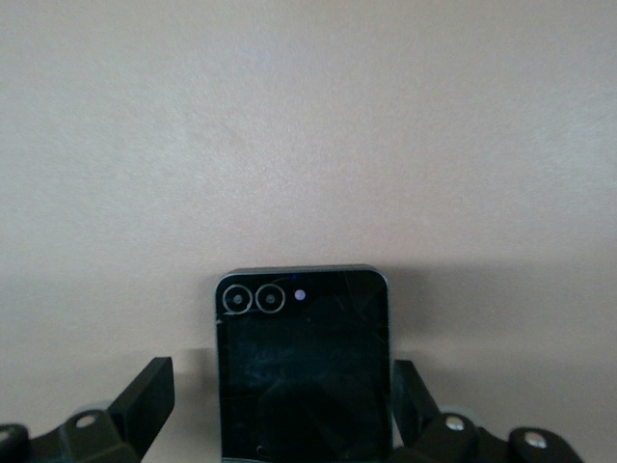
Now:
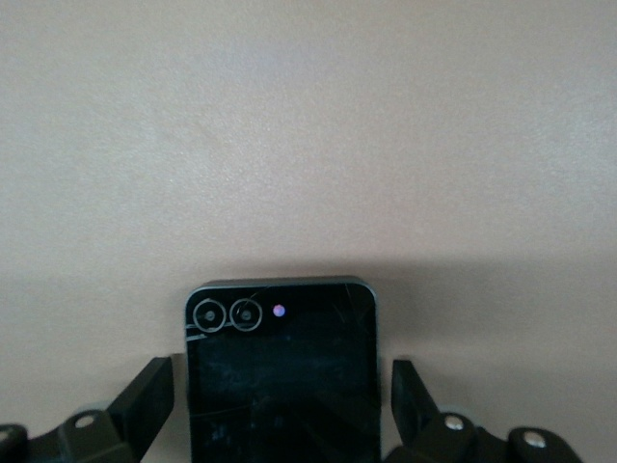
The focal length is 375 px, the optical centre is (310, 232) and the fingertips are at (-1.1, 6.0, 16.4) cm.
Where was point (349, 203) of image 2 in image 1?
[362, 197]
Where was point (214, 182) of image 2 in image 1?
[239, 179]
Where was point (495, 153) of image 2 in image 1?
[496, 152]
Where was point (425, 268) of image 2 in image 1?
[432, 258]
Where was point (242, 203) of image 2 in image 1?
[265, 197]
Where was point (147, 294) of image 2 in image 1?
[178, 281]
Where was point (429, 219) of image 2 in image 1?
[436, 212]
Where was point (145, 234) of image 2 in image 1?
[176, 226]
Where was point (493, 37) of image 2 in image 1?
[495, 45]
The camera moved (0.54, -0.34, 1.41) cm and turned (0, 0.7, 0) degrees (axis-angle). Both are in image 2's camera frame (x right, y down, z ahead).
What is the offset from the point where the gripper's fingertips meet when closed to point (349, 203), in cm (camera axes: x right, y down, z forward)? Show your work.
Match in image 1: (362, 197)
Lens distortion: small
Corrected for the turn = (362, 197) rotated by (0, -0.7, 0) degrees = (357, 197)
Disparity in x = 357 - 349 = 8 px, too small to triangulate
Depth ≈ 15.0 cm
Right of the camera = (x - centre x) × depth / focal length = (349 - 310) × 15.0 / 375 = 1.6 cm
Down from the camera = (y - centre y) × depth / focal length = (203 - 232) × 15.0 / 375 = -1.2 cm
From the fingertips = (right, down, depth) - fingertips = (1.6, -1.2, 15.0) - (-1.1, 6.0, 16.4) = (2.7, -7.2, -1.4) cm
Would closing now pinch that exact spot? no
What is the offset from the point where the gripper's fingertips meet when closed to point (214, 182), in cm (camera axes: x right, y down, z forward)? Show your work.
Match in image 1: (239, 179)
Lens distortion: small
Corrected for the turn = (239, 179) rotated by (0, -0.7, 0) degrees = (234, 179)
Disparity in x = 234 - 214 = 20 px
Pixels from centre = 234 - 310 = -76 px
Depth = (focal length × move right - pixels from centre × move ahead) / disparity = (375 × 0.54 - (-76) × 1.41) / 20 = (202.5 - (-107.16)) / 20 = 309.66 / 20 = 15.5 cm
Right of the camera = (x - centre x) × depth / focal length = (214 - 310) × 15.5 / 375 = -4.0 cm
Down from the camera = (y - centre y) × depth / focal length = (182 - 232) × 15.5 / 375 = -2.1 cm
From the fingertips = (right, down, depth) - fingertips = (-4.0, -2.1, 15.5) - (-1.1, 6.0, 16.4) = (-2.9, -8.1, -0.9) cm
Would closing now pinch that exact spot? no
